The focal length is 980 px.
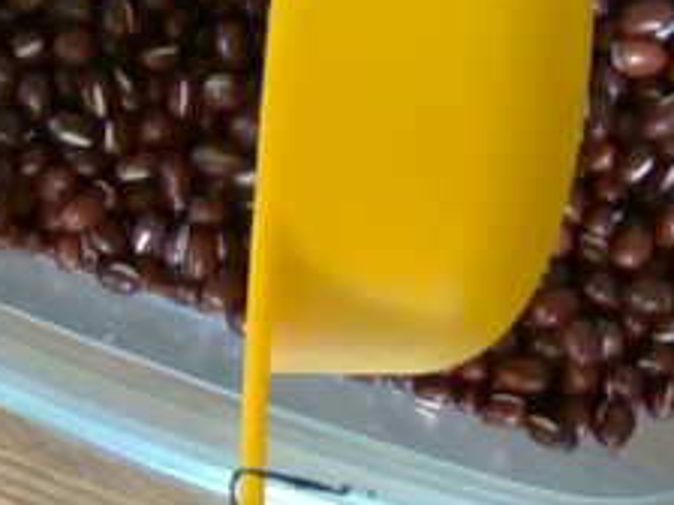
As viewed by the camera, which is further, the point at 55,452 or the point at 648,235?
the point at 55,452

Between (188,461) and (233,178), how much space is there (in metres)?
0.05

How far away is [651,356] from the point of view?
15.2 centimetres

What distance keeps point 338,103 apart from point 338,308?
20 mm

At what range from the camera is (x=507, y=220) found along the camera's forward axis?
0.336 ft

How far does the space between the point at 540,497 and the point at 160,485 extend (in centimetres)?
8.8

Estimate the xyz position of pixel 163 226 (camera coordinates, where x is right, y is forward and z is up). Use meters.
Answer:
(-0.027, 0.151, 0.004)

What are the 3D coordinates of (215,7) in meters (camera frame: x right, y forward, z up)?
(-0.019, 0.150, 0.038)

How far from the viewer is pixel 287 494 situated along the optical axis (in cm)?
12.4

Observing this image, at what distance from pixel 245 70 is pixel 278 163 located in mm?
58

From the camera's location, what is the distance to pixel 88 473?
191 millimetres

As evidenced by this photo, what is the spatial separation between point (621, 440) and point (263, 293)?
7.7cm

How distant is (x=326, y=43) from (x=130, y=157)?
0.06m

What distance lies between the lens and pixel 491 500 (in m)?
0.13

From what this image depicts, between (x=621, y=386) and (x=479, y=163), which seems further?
(x=621, y=386)

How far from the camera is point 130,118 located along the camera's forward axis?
151 mm

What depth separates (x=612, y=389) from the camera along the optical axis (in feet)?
0.50

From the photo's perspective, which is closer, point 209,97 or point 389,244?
point 389,244

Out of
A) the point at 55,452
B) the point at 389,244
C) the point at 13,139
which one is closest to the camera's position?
the point at 389,244

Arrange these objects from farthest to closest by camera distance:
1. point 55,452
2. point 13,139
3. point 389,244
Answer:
point 55,452, point 13,139, point 389,244

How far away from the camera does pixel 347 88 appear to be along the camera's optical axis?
0.323 feet

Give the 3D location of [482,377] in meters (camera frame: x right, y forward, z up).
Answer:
(0.022, 0.154, -0.019)

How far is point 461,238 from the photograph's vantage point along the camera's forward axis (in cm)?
10.0
